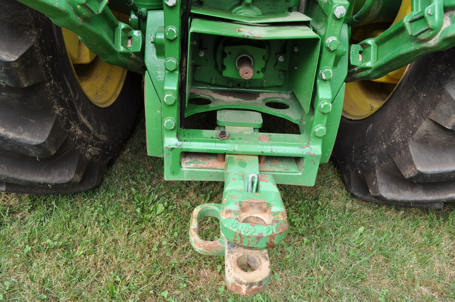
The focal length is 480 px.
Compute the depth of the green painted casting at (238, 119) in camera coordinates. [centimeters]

146.3 cm or so.

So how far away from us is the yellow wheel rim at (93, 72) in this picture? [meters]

1.646 m or so.

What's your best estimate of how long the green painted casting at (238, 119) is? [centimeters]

13.9 cm, roughly.

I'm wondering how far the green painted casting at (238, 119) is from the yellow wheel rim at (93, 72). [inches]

Close to 21.9 in.

